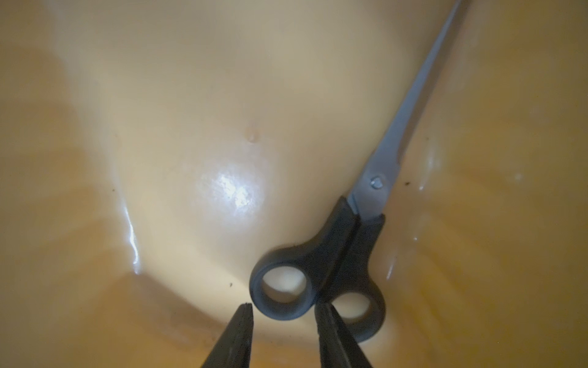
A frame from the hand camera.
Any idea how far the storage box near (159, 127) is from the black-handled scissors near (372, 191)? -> roughly 3.8 in
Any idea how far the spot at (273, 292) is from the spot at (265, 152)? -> roughly 2.8 in
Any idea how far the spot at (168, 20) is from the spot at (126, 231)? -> roughly 3.8 in
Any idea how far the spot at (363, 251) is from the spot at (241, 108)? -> roughly 3.1 in
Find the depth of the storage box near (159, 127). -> roughly 3.5 in
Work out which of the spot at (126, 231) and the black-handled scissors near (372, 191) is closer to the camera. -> the black-handled scissors near (372, 191)
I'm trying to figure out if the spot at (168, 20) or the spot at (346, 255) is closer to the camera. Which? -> the spot at (168, 20)
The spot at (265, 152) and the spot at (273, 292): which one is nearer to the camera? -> the spot at (265, 152)
